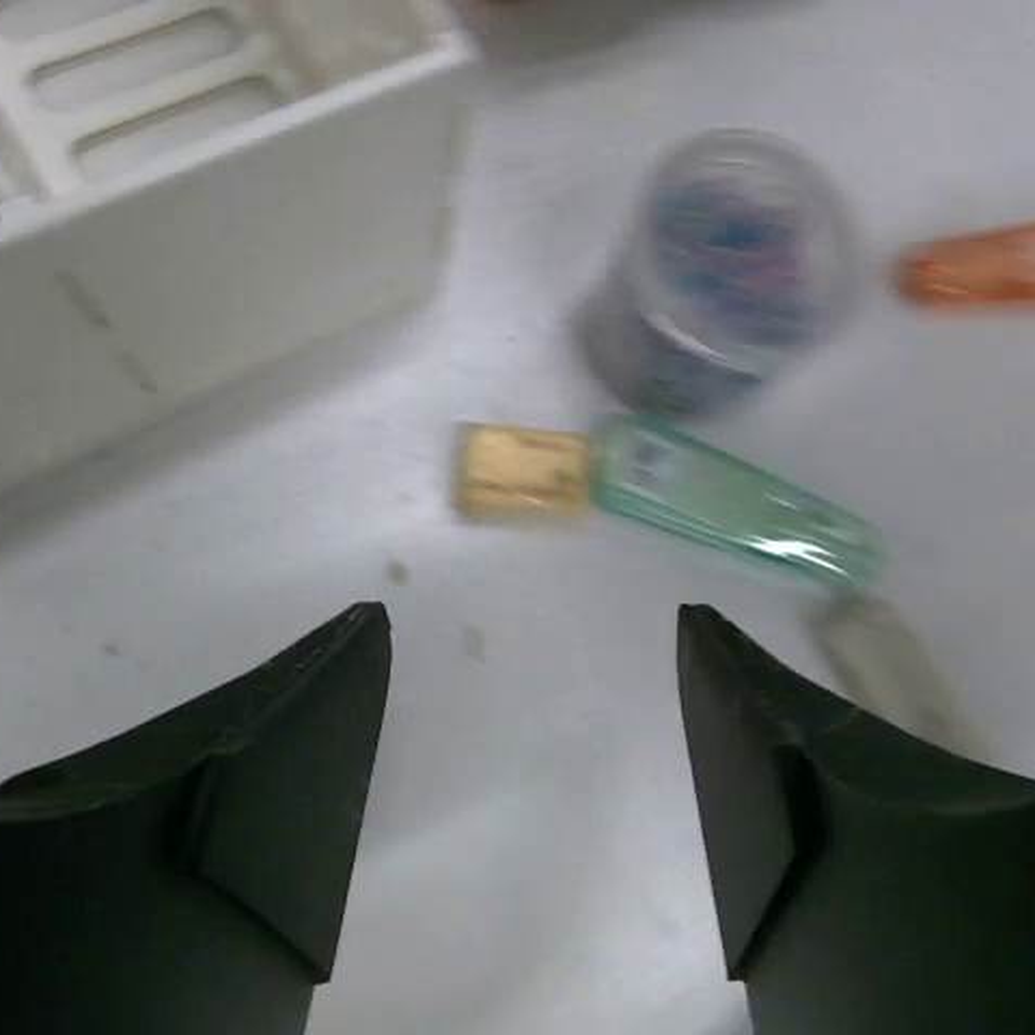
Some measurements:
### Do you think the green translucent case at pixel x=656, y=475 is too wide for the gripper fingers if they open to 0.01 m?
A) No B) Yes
B

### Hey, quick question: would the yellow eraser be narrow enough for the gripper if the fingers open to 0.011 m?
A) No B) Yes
A

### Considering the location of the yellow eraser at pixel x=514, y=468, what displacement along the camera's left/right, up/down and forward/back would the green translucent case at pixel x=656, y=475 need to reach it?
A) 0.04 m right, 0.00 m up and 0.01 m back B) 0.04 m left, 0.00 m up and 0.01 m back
B

